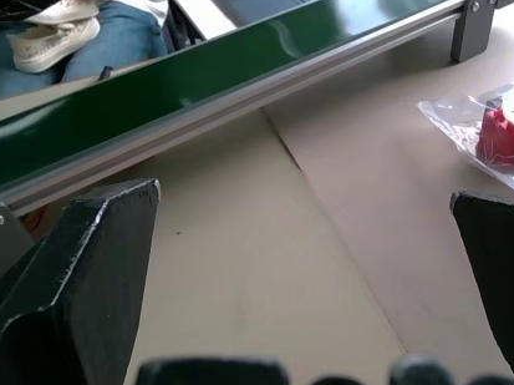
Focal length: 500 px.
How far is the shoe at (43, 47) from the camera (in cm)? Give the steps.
True size ≈ 14.9 cm
Edge pixels: (13, 57), (99, 30)
Size in pixels = sqrt((99 - 13)^2 + (57 - 30)^2) = 90 px
Distance = focal length * true size / size in pixels = 500 * 14.9 / 90 = 82.8 cm
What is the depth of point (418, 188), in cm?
36.4
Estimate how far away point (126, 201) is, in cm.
8.4
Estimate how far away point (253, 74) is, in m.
0.373
